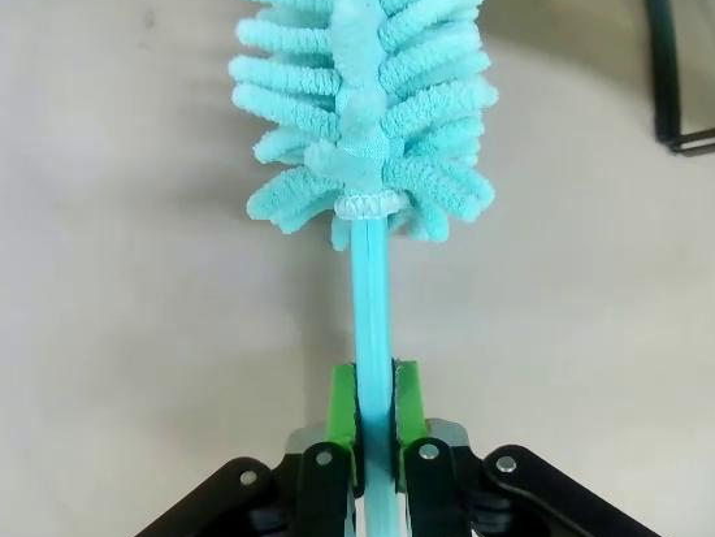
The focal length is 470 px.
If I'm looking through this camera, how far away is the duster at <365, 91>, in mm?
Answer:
107 mm.
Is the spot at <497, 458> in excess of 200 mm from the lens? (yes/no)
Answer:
No.
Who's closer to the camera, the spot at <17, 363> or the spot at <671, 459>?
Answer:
The spot at <17, 363>.
